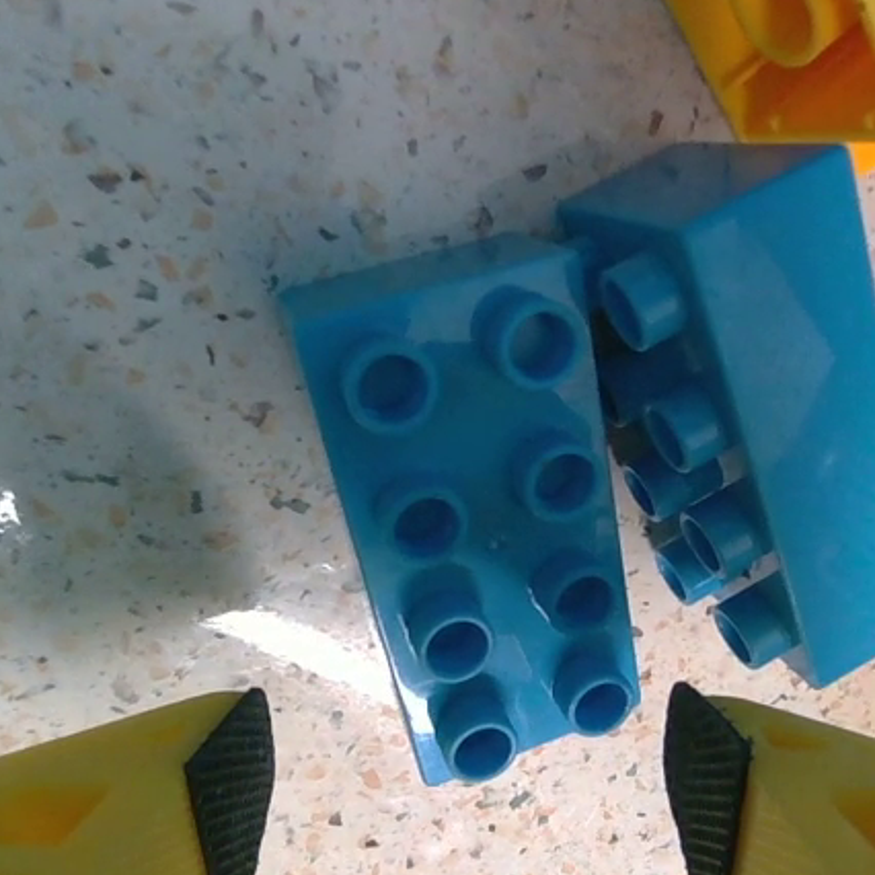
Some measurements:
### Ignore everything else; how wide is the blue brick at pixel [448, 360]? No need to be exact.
approx. 3 centimeters

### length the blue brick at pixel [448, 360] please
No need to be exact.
approx. 6 centimeters

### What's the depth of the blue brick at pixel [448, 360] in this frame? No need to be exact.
approx. 8 centimeters

